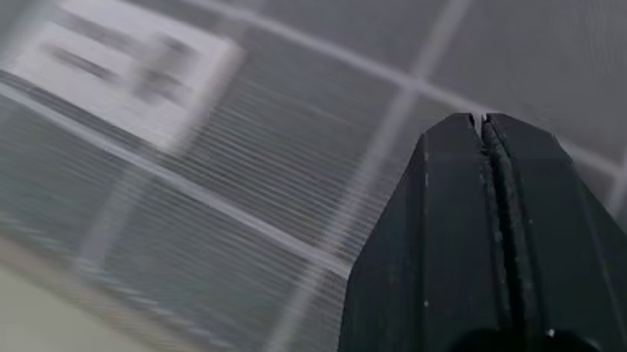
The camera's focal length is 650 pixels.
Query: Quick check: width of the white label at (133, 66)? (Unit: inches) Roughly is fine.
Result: About 1 in.
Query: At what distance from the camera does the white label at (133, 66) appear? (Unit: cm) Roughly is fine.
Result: I'd say 13 cm.
